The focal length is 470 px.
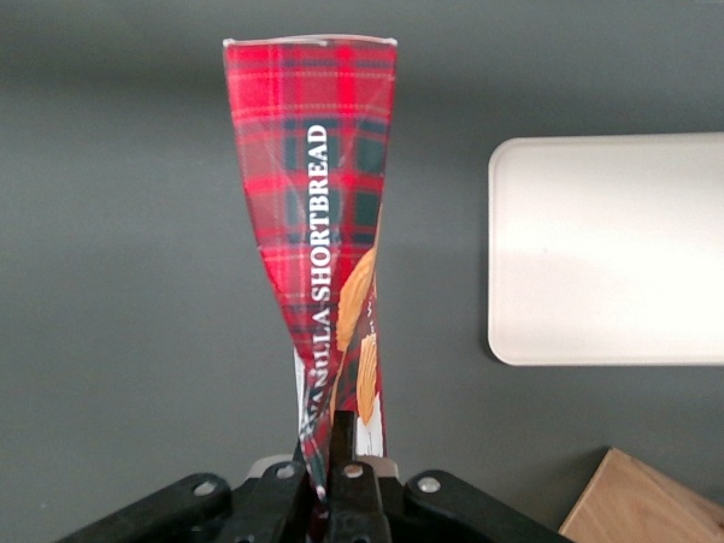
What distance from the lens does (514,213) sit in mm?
555

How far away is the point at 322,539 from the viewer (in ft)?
0.39

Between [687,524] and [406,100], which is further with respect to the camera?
[406,100]

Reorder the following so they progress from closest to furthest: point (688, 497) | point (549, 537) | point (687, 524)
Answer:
point (549, 537) → point (687, 524) → point (688, 497)

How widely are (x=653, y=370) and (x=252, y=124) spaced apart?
60.5 centimetres

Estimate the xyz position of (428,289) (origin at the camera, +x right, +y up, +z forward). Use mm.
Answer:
(81, -22, 569)

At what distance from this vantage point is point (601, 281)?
1.821ft

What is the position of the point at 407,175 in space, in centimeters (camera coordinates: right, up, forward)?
(5.5, 11.4, 55.9)

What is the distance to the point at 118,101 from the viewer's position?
57.1cm

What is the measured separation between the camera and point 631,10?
530 mm

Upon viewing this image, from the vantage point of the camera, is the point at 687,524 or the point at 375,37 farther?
the point at 375,37

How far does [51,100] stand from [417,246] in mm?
484

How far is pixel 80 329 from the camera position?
0.60 metres

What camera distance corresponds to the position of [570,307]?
1.836 feet

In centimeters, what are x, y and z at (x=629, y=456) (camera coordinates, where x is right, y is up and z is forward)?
(32.2, -22.4, 55.4)

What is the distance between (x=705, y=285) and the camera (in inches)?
21.59

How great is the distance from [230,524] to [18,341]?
66.7 cm

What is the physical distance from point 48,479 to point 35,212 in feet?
1.17

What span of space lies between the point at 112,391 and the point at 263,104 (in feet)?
1.99

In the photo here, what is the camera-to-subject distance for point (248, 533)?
0.281 ft

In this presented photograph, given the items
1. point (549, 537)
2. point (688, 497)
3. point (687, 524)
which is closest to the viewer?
point (549, 537)

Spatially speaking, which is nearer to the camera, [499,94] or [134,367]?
[499,94]

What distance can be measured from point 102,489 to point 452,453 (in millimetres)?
466
